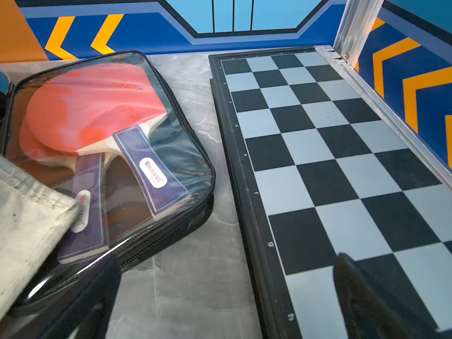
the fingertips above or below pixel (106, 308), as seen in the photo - Above.
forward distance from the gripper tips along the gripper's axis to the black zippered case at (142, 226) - 58 mm.
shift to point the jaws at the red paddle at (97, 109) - Left 153 mm, then up 9 mm.
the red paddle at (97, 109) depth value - 251 mm.
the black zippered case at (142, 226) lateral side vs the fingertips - Left.
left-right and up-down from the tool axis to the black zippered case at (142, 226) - Left 66 mm, then down 39 mm.
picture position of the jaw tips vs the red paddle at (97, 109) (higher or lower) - Lower.
